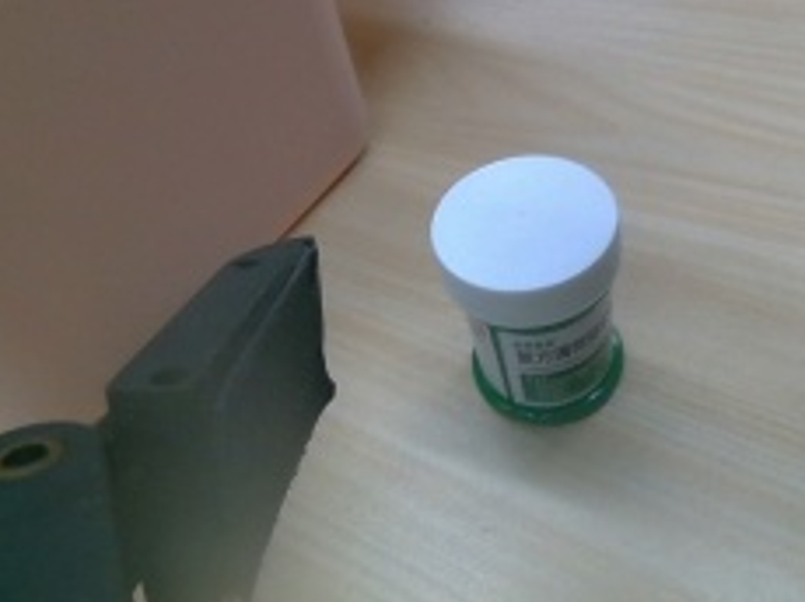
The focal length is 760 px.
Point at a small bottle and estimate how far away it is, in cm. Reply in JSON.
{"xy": [523, 232], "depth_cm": 16.0}
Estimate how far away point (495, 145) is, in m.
0.267
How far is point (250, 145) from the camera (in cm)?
22.0
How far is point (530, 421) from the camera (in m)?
0.185
